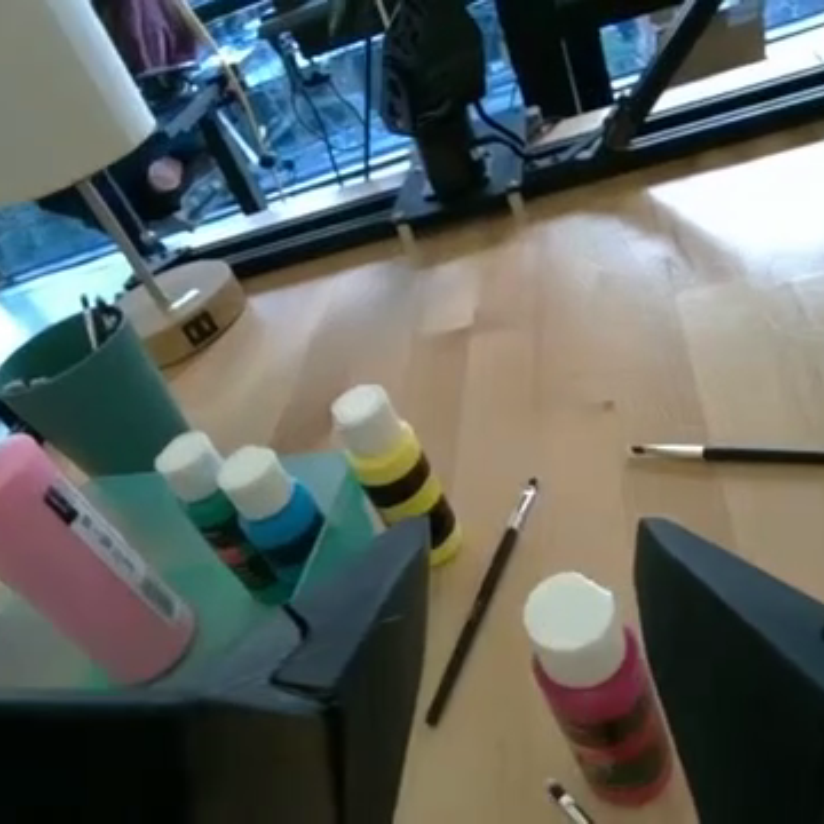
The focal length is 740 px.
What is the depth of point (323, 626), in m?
0.071
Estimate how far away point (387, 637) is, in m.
0.075
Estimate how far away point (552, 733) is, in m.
0.292
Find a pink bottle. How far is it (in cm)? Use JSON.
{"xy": [14, 513], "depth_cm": 30.9}
